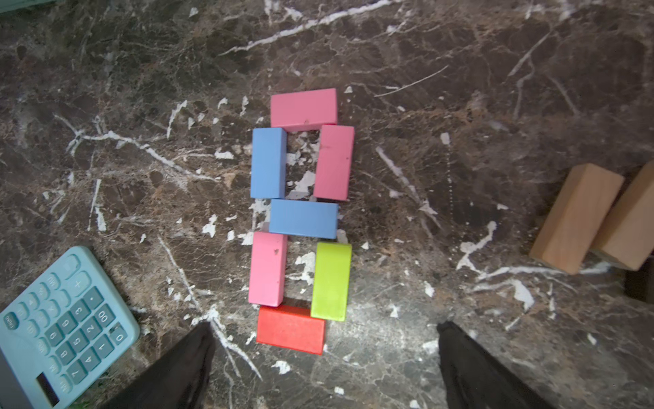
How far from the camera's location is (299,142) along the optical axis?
0.220 metres

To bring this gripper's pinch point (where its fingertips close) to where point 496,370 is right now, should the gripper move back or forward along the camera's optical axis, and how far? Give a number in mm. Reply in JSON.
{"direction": "back", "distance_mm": 27}

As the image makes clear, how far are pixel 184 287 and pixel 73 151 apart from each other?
8.04 inches

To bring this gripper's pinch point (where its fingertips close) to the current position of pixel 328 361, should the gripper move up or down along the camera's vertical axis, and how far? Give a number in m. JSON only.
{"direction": "down", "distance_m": 0.082}

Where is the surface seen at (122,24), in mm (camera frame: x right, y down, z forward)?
(-231, -192, 261)

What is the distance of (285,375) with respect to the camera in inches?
8.51

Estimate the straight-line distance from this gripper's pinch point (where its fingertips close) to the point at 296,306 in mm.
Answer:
130

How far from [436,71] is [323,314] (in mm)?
221

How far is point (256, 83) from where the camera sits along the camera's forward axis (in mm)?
230

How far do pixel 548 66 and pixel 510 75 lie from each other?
1.14 inches

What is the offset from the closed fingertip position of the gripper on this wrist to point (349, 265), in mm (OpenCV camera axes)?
(21, -3, 99)

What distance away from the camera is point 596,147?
0.591 ft

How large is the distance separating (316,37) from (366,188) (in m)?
0.145

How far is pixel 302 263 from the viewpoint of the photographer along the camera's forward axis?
217mm

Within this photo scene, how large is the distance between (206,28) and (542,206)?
35.3 centimetres

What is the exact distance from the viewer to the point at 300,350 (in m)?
0.200

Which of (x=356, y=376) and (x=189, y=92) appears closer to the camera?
(x=356, y=376)

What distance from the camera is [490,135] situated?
193 mm

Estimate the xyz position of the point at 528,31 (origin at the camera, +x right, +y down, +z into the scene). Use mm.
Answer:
(170, -135, 191)

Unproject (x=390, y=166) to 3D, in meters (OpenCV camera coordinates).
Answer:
(0.059, -0.032, 0.206)

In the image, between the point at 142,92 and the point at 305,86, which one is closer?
the point at 305,86

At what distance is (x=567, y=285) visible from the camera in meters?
0.180

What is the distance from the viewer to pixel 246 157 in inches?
9.03

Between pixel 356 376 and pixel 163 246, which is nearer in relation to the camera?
pixel 356 376

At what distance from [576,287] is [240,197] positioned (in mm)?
292
